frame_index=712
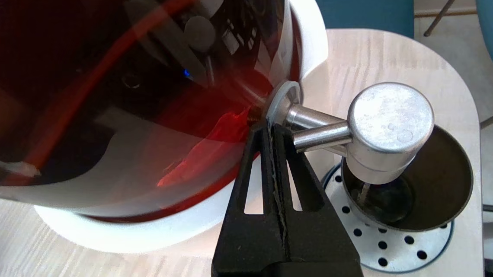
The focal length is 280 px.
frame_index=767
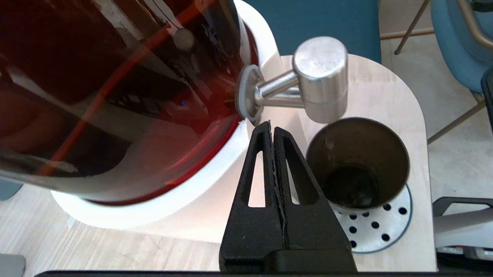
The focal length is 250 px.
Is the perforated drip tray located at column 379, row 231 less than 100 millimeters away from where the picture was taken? no
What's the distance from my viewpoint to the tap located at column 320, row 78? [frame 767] Roughly 117 millimeters.
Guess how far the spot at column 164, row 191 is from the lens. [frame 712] Depth: 118 millimeters.
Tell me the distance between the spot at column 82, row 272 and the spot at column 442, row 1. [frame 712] roughly 1475 millimeters
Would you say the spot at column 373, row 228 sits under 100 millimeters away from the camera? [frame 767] no
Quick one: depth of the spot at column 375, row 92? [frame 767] The camera is 386 millimeters from the spot at column 375, row 92.
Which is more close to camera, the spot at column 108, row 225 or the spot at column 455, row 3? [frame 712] The spot at column 108, row 225 sits closer.
